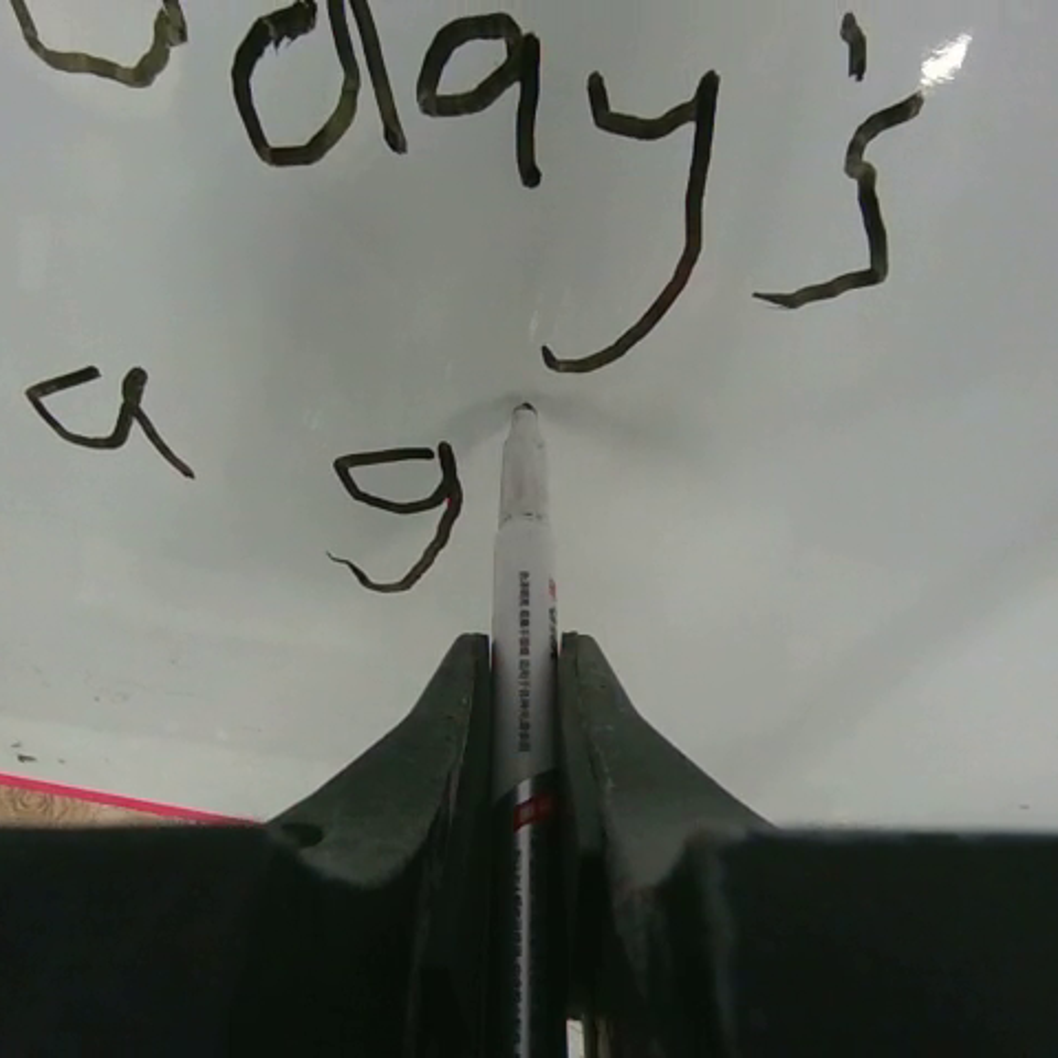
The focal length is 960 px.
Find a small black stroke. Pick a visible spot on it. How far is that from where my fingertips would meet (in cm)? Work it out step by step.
Where the fingertips would meet: at (526, 658), depth ≈ 14.9 cm
Small black stroke: at (455, 100), depth ≈ 14.1 cm
Forward = object depth - fingertip depth = 14.1 - 14.9 = -0.8 cm
Right of the fingertips ≈ -1.1 cm
Down from the fingertips ≈ -8.4 cm
Total distance = √(forward² + right² + down²) = √((-0.8)² + (-1.1)² + (-8.4)²) = 8.5 cm
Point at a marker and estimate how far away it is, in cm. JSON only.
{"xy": [525, 946], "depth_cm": 9.6}
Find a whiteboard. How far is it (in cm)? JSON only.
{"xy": [1006, 512], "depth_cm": 19.1}
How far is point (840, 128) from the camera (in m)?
0.140
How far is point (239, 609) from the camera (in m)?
0.233
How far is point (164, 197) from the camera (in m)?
0.156
